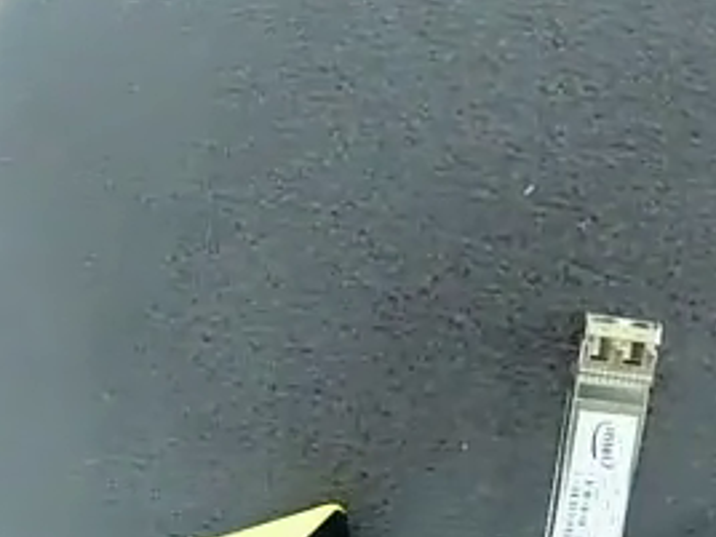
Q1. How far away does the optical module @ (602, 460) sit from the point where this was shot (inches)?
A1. 3.5

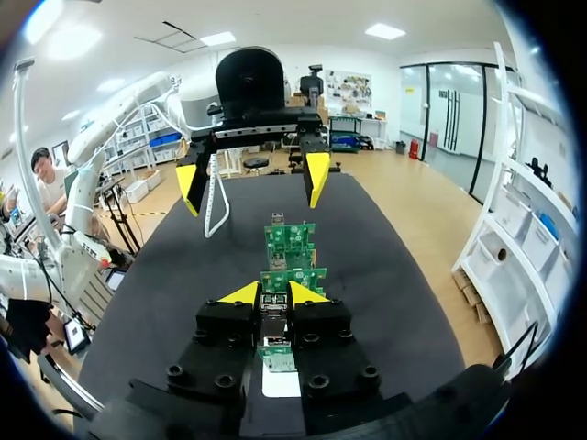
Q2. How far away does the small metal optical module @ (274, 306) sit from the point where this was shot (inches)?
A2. 4.0

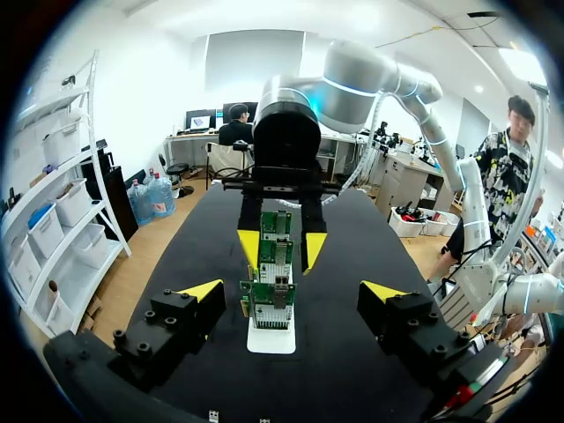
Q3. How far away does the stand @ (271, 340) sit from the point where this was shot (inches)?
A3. 10.2

